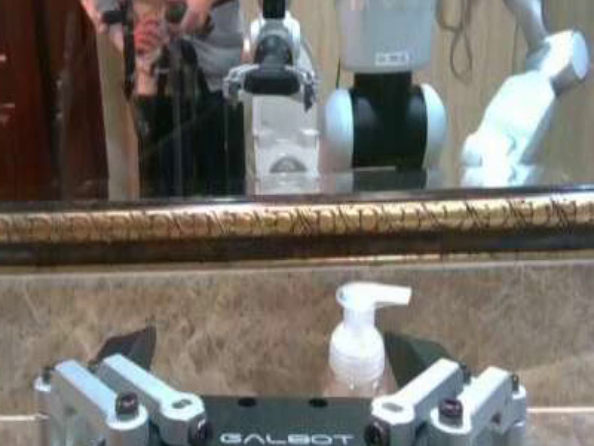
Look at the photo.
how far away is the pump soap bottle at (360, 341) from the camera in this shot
Approx. 35.9 centimetres.
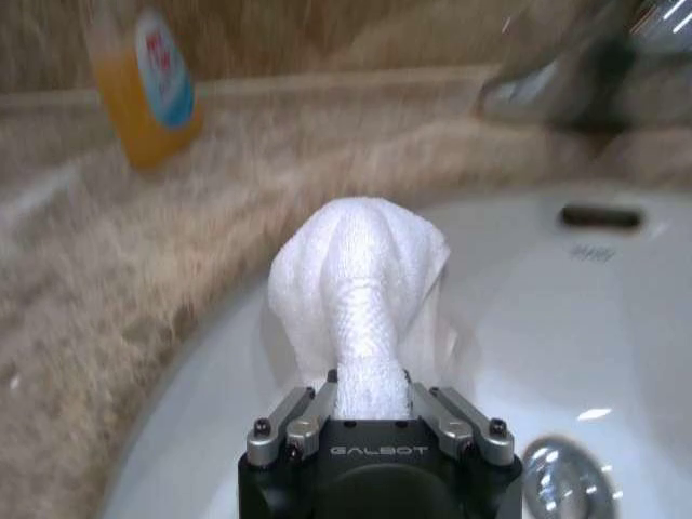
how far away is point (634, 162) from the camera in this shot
Approx. 21.1 centimetres.
